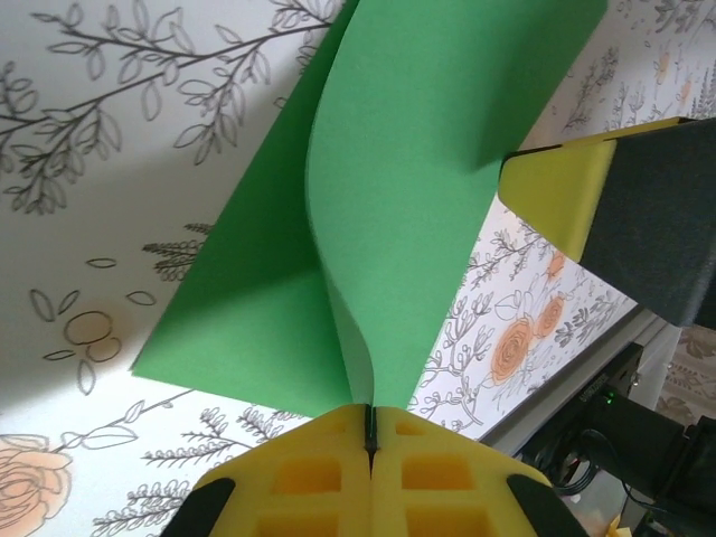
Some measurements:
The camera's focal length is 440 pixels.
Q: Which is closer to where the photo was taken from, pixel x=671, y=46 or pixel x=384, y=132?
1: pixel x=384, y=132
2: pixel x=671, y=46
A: 1
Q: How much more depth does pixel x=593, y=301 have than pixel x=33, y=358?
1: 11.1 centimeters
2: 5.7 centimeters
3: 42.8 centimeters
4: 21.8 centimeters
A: 4
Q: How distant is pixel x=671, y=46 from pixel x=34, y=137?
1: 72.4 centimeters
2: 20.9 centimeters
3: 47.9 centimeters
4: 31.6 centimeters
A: 4
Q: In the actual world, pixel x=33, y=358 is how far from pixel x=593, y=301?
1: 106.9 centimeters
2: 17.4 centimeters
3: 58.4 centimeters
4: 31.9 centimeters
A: 4
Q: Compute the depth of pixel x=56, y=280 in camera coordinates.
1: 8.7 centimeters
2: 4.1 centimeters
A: 1
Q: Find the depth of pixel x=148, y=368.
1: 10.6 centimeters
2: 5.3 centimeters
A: 1
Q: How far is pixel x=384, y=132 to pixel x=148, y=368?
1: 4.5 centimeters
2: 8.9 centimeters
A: 2
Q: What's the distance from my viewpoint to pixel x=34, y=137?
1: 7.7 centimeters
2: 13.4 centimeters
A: 1
